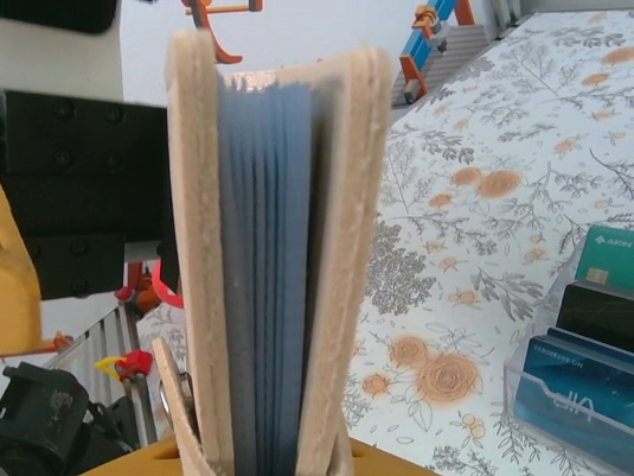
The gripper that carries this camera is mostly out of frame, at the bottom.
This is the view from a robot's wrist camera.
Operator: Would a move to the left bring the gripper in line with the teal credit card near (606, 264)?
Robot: no
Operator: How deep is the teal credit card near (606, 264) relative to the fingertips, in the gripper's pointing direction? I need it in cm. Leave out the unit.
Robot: 19
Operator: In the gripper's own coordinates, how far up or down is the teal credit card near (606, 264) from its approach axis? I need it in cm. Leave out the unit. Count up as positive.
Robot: -4
